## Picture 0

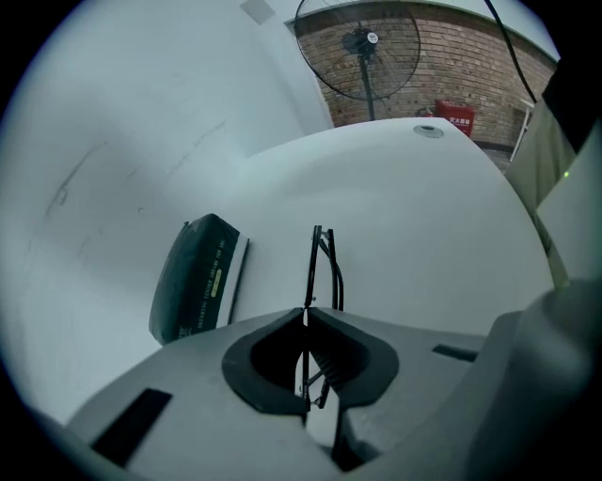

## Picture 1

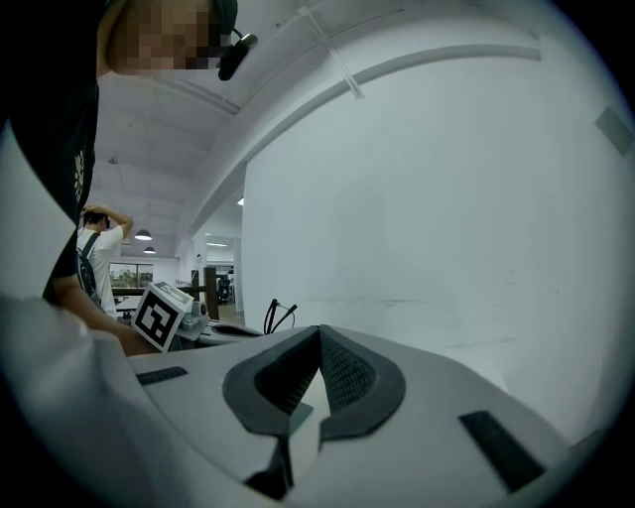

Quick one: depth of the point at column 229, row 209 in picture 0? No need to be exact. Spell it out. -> Twenty-nine centimetres.
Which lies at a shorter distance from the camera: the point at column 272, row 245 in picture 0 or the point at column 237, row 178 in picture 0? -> The point at column 272, row 245 in picture 0.
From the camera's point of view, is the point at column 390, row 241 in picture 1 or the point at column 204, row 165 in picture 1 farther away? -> The point at column 204, row 165 in picture 1.
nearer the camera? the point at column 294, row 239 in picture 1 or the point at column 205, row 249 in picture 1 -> The point at column 294, row 239 in picture 1.
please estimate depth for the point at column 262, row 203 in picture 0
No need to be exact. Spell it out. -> Twenty-four centimetres.
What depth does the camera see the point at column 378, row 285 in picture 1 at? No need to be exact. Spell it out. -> Forty-nine centimetres.
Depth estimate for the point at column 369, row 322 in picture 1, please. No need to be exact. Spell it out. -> Forty-nine centimetres.
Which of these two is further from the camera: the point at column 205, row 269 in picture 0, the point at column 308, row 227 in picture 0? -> The point at column 308, row 227 in picture 0.
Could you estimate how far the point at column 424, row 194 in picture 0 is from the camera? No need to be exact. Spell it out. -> Fourteen centimetres.
